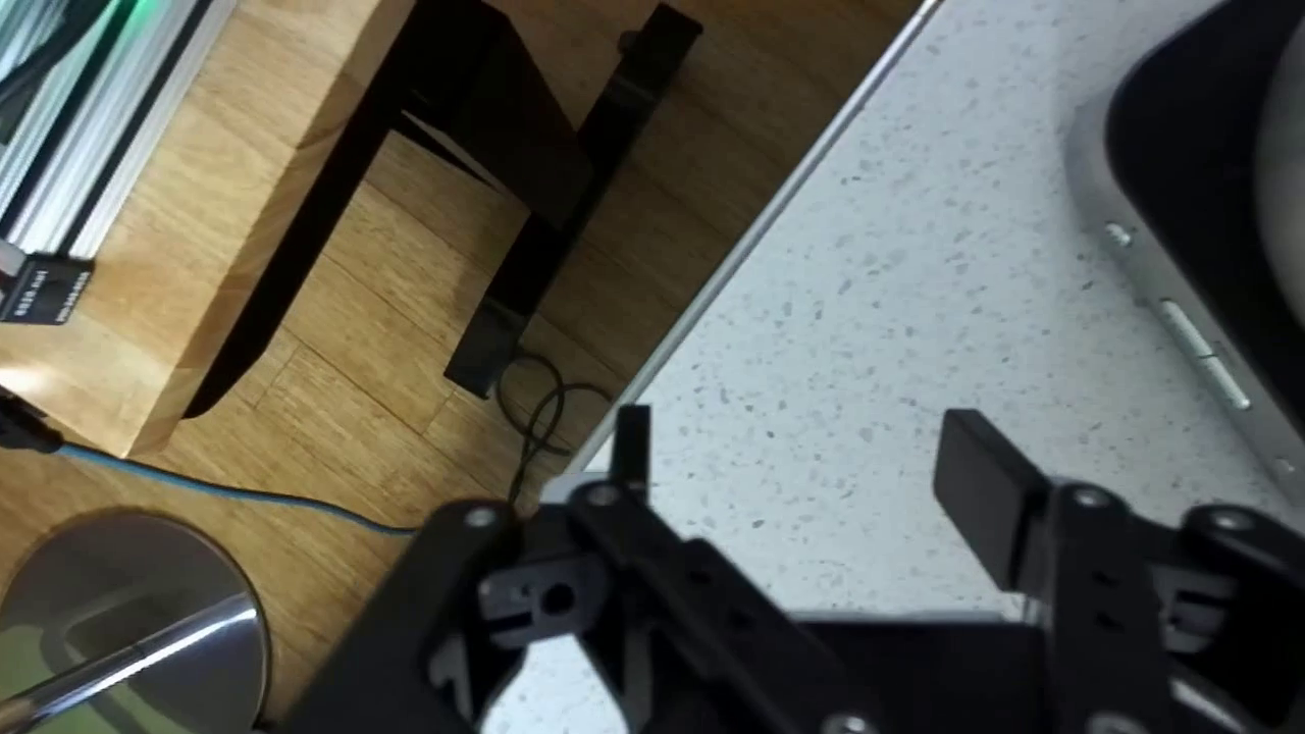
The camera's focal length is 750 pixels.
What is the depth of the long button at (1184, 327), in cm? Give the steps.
Physical size: about 2.2 cm
Edges: (1163, 300), (1206, 357)
Apparent size = sqrt((1206 - 1163)^2 + (357 - 300)^2) = 71 px
Depth = focal length * physical size / apparent size = 750 * 2.2 / 71 = 23.2 cm
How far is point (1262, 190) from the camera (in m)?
0.202
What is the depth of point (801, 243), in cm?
26.0
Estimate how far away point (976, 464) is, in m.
0.149
